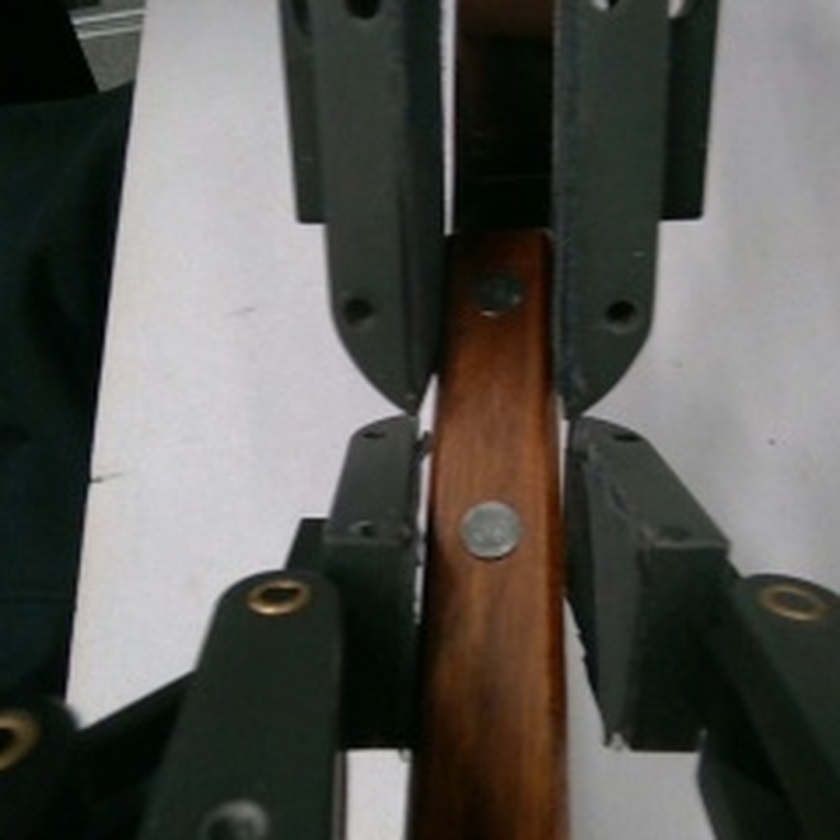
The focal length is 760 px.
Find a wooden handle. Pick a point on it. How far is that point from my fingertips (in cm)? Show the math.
Where the fingertips would meet: pixel (475, 465), depth ≈ 11.2 cm
Wooden handle: pixel (491, 740), depth ≈ 6.3 cm
Ahead = object depth - fingertip depth = 6.3 - 11.2 = -4.9 cm
Right of the fingertips ≈ -0.3 cm
Down from the fingertips ≈ 2.0 cm
Straight-line distance = √(ahead² + right² + down²) = √((-4.9)² + (-0.3)² + 2.0²) = 5.3 cm
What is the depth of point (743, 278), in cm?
14.8
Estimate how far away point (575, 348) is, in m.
0.07
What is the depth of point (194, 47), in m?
0.19
